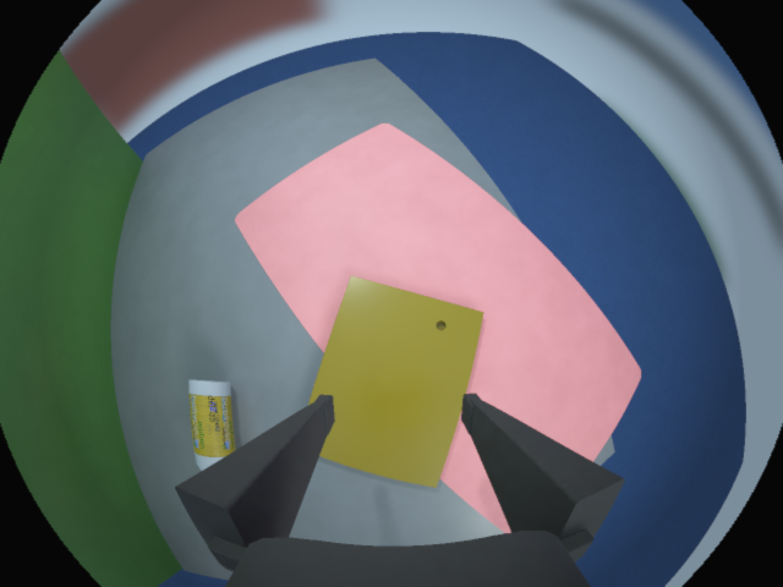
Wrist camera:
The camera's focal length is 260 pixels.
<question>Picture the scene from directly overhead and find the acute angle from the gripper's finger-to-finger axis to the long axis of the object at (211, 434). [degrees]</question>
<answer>Roughly 85 degrees</answer>
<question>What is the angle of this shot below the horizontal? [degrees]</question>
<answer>Roughly 72 degrees</answer>
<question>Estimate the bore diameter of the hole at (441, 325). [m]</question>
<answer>Roughly 0.01 m</answer>
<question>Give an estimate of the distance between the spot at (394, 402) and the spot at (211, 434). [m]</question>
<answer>Roughly 0.20 m</answer>
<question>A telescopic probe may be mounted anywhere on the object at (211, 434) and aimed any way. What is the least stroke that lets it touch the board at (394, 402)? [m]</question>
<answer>Roughly 0.08 m</answer>
